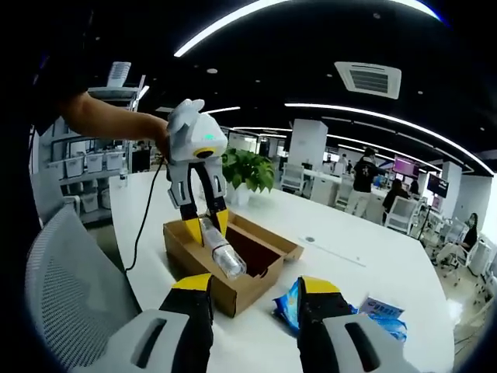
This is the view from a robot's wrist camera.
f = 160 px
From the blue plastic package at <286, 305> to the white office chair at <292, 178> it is 133.0 inches.
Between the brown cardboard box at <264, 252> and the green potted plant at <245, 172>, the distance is 19.5 inches.
